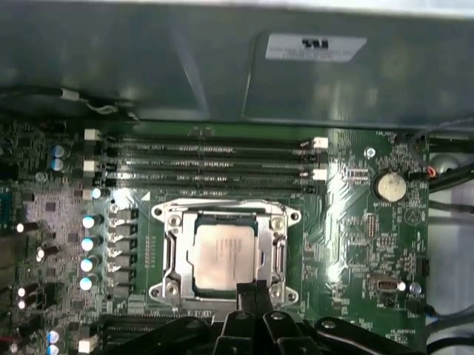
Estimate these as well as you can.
the coin battery at (390, 186) width, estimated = 2 centimetres
true distance the coin battery at (390, 186) to the cpu cover at (172, 248) = 15 centimetres
